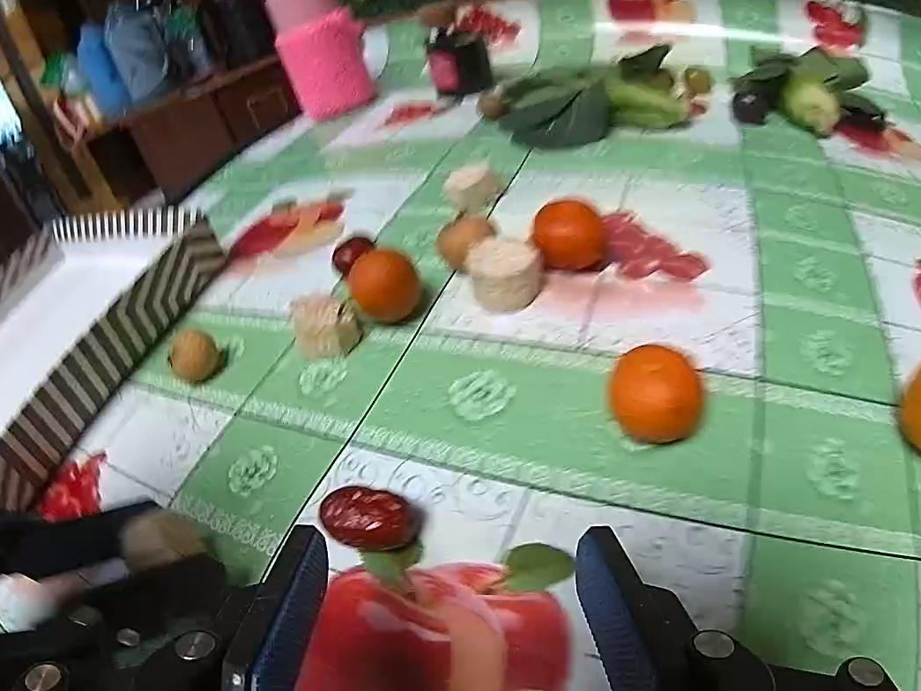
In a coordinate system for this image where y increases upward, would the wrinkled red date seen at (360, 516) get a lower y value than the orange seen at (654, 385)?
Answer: yes
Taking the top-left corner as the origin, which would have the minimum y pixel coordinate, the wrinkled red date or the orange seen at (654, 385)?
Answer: the orange
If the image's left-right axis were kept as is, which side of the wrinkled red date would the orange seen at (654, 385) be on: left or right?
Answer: right
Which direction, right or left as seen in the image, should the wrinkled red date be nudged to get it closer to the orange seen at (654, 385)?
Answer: right
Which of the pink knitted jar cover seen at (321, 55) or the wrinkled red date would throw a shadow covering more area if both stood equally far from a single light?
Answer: the pink knitted jar cover
